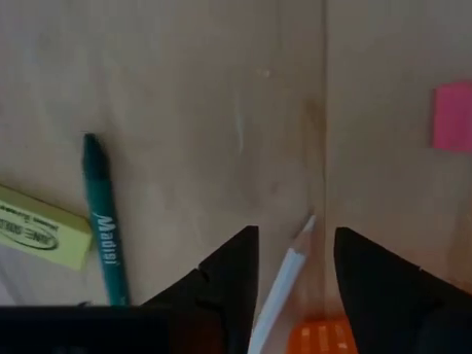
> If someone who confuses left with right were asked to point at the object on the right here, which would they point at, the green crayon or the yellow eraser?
the yellow eraser
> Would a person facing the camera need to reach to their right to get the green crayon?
yes
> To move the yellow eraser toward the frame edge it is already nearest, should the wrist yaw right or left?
right
